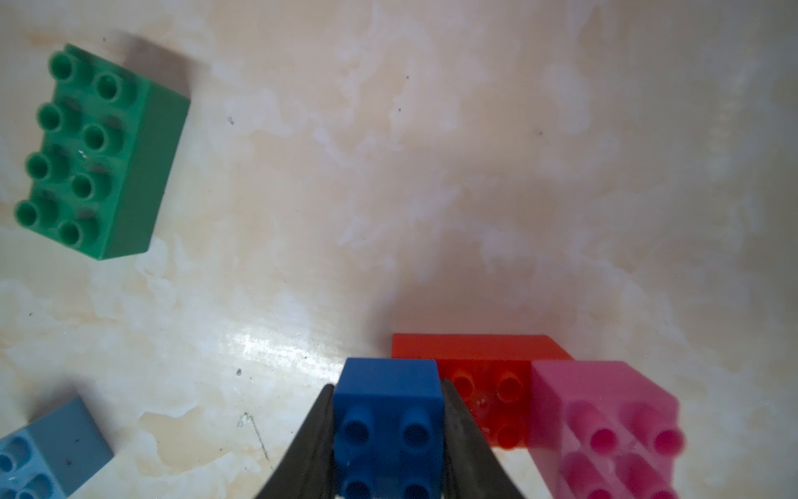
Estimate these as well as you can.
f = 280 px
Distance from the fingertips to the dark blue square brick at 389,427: 21 mm.
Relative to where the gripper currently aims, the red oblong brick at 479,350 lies 30 mm to the right and 12 mm up.
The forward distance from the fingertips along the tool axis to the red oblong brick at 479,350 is 10 mm.
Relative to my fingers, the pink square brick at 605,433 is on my right.
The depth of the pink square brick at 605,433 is 73 mm.
